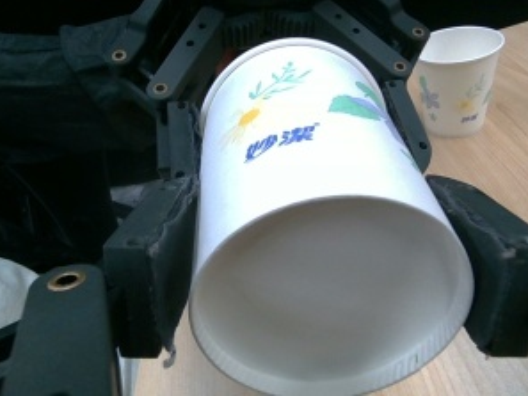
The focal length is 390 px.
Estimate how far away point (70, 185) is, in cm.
43.9
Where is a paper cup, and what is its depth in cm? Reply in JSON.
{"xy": [456, 66], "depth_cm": 30.6}
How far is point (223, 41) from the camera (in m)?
0.17
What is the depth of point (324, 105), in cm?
8.2
